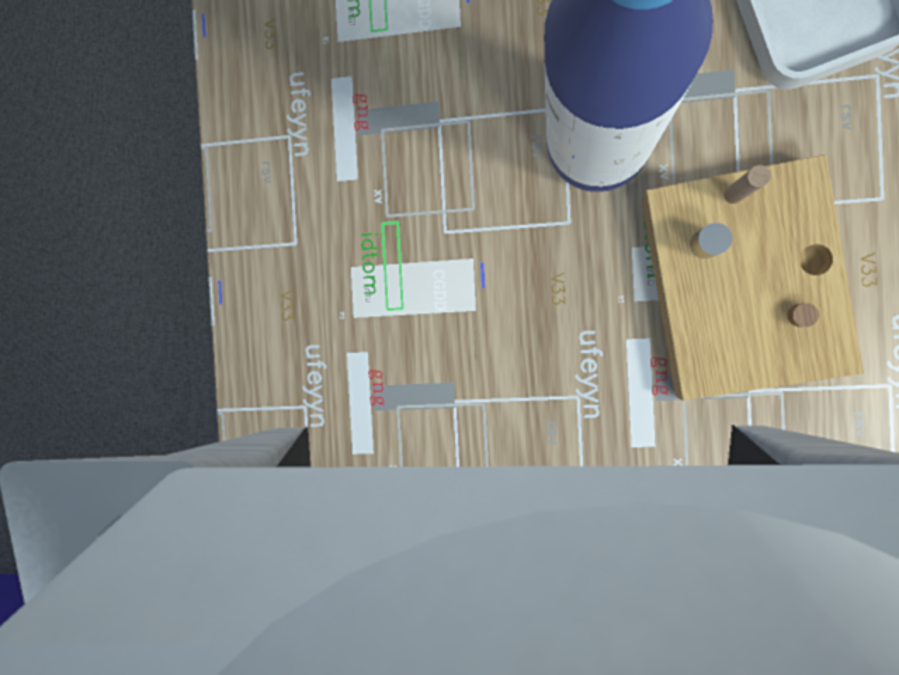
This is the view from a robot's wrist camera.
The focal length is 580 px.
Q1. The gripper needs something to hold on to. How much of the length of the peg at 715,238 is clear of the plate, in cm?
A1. 2

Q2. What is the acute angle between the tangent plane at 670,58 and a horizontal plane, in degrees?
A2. 67

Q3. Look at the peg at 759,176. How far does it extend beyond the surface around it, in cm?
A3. 4

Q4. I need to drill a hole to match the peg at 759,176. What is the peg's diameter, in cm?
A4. 1

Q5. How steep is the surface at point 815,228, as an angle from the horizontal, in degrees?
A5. 0

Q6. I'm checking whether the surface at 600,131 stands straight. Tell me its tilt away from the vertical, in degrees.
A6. 0

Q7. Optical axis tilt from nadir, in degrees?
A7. 10

